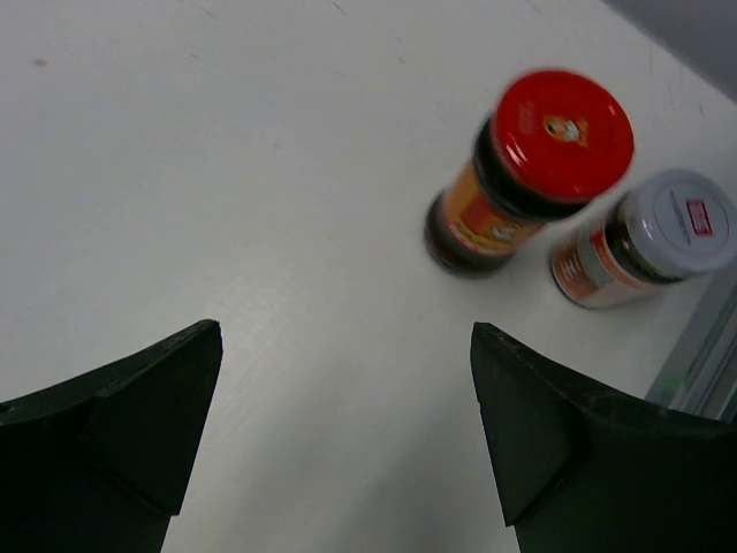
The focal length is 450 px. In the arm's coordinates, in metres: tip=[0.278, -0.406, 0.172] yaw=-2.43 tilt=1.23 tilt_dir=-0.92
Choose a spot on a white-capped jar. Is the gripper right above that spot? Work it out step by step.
White-capped jar: at (669, 233)
Where the gripper would land: (313, 384)
Error right in the image ≈ 0.179 m
Error up in the image ≈ 0.071 m
Image right, in the arm's axes = (cos(yaw), sin(yaw)) = (cos(-2.43), sin(-2.43)) = (-0.757, -0.653)
Image up, in the arm's axes = (-sin(yaw), cos(yaw)) = (0.653, -0.757)
Move = error right × image right + error up × image up = 0.179 × (-0.757, -0.653) + 0.071 × (0.653, -0.757) = (-0.089, -0.171) m
Target = tip + move = (0.278, -0.406) + (-0.089, -0.171) = (0.189, -0.577) m
Length of the move = √((-0.089)² + (-0.171)²) = 0.193 m
Lined up (within 0.02 m)? 0.193 ≥ 0.02, so no
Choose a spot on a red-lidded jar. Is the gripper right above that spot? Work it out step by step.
Red-lidded jar: at (554, 146)
Where the gripper would land: (313, 384)
Error right in the image ≈ 0.092 m
Error up in the image ≈ 0.088 m
Image right, in the arm's axes = (cos(yaw), sin(yaw)) = (cos(-2.43), sin(-2.43)) = (-0.757, -0.653)
Image up, in the arm's axes = (-sin(yaw), cos(yaw)) = (0.653, -0.757)
Move = error right × image right + error up × image up = 0.092 × (-0.757, -0.653) + 0.088 × (0.653, -0.757) = (-0.012, -0.127) m
Target = tip + move = (0.278, -0.406) + (-0.012, -0.127) = (0.266, -0.533) m
Length of the move = √((-0.012)² + (-0.127)²) = 0.128 m
Lined up (within 0.02 m)? 0.128 ≥ 0.02, so no
